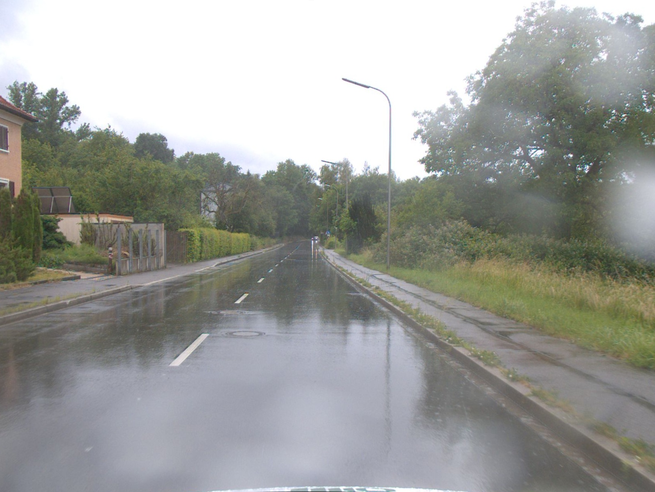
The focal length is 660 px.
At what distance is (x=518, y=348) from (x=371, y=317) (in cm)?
5053

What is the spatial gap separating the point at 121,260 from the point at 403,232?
18.4m

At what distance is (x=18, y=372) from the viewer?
2226 cm

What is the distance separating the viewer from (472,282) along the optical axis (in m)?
19.4

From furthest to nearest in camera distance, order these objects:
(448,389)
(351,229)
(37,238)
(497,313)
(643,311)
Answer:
(351,229) > (37,238) > (497,313) > (643,311) > (448,389)

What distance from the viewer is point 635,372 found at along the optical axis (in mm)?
7464

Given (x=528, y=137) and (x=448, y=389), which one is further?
(x=528, y=137)

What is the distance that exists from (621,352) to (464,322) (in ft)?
12.0

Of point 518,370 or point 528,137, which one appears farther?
point 528,137

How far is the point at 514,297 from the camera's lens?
15384 millimetres

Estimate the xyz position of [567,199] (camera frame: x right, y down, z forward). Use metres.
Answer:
(13.74, -2.57, 38.34)

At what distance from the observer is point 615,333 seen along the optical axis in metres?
9.12

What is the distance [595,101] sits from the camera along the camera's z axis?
3139 cm

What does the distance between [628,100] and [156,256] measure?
996 inches

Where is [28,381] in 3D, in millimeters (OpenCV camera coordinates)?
(-10258, 4442, 22409)

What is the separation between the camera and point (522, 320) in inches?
473

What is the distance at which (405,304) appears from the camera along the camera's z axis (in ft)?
48.1

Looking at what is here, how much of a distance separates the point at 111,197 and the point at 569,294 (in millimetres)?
37018

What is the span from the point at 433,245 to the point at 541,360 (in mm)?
22797

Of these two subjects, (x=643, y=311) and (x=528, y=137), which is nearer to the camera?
(x=643, y=311)

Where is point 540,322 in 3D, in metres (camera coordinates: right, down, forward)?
(3.62, 1.25, 11.38)

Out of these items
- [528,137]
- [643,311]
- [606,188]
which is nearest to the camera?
[643,311]

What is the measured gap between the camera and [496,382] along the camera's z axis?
748 cm
